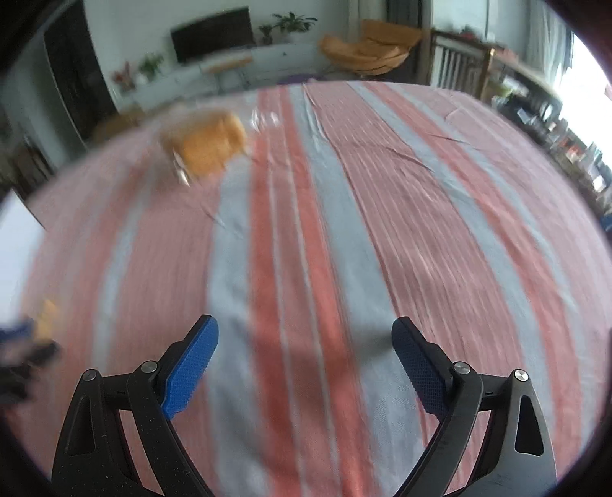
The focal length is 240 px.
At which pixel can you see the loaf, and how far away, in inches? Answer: (209, 147), 7.2 inches
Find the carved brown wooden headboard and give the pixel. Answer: Can't see any carved brown wooden headboard
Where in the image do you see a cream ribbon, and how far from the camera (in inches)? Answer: No cream ribbon in view
